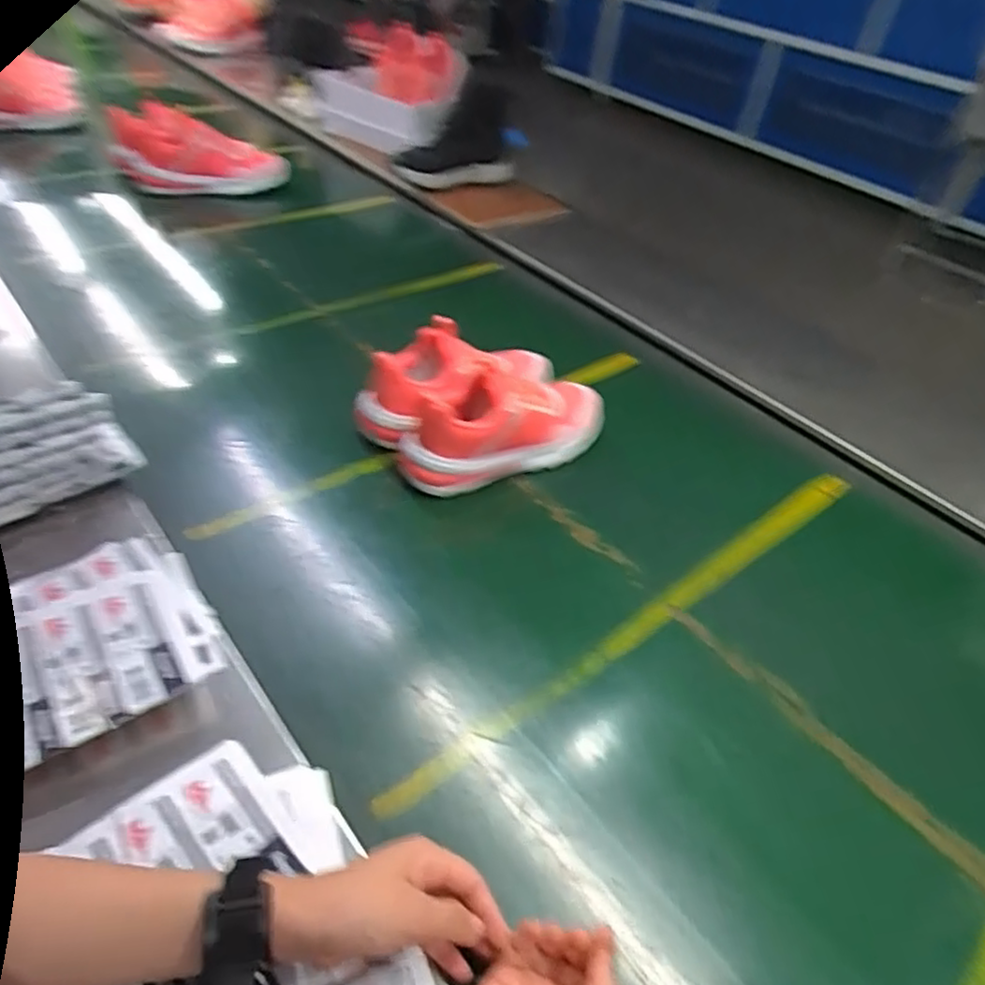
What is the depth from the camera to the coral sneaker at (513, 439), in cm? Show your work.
Opposite edges: (395, 458), (602, 398)
Actual span parallel to the image plane ≈ 25.6 cm
Apparent span = √((602 − 395)² + (458 − 398)²) = 216 px
Focal length ≈ 690 px
Depth = focal length × actual span / apparent span = 690 × 25.6 / 216 = 81.8 cm
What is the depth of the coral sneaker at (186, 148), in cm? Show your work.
Opposite edges: (113, 160), (286, 160)
Actual span parallel to the image plane ≈ 34.8 cm
Apparent span = 286 − 113 = 173 px
Depth = focal length × actual span / apparent span = 690 × 34.8 / 173 = 138.8 cm
